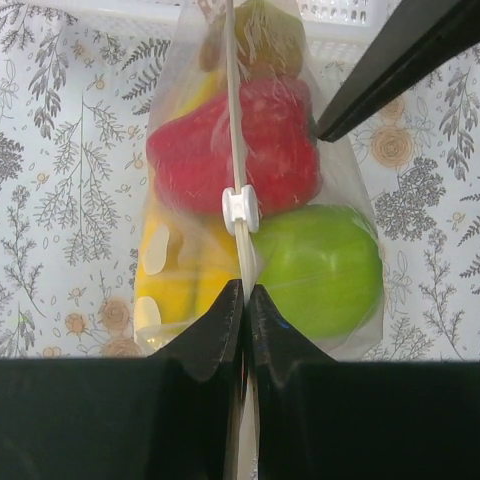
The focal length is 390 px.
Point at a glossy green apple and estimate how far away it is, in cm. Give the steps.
Pixel: (321, 275)
Edge pixels: (309, 206), (330, 337)
Span in pixels = sqrt((330 - 309)^2 + (337 - 206)^2) = 133 px
Physical span ≈ 6.6 cm
Depth = focal length * physical span / span in pixels = 390 * 6.6 / 133 = 19.4 cm
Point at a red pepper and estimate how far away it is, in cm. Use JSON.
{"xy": [190, 149], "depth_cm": 19.3}
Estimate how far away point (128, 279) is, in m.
0.374
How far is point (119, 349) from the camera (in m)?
0.371
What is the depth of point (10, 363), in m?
0.033
